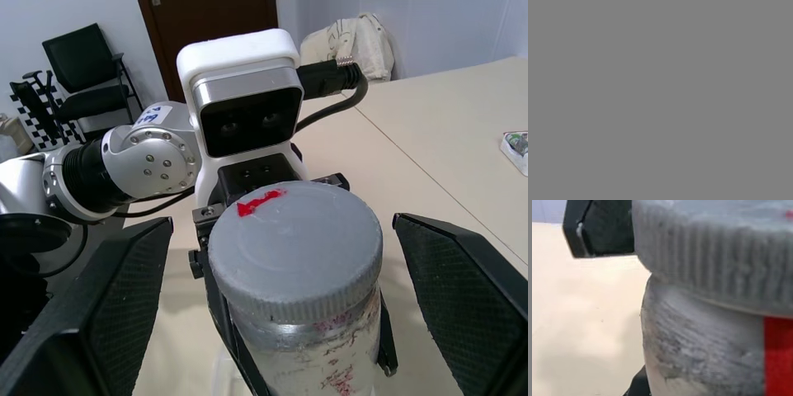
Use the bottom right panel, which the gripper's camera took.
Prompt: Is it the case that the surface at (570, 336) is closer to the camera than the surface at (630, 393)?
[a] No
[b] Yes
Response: a

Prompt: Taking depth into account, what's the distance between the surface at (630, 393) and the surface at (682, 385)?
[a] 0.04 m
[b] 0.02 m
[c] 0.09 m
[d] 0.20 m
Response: b

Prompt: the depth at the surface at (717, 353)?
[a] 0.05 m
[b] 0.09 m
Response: a

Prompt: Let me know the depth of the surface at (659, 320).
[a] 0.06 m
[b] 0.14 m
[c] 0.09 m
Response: a

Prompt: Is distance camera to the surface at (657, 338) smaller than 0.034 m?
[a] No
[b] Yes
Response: a

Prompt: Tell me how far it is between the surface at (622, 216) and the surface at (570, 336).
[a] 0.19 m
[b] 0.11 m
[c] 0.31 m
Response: c

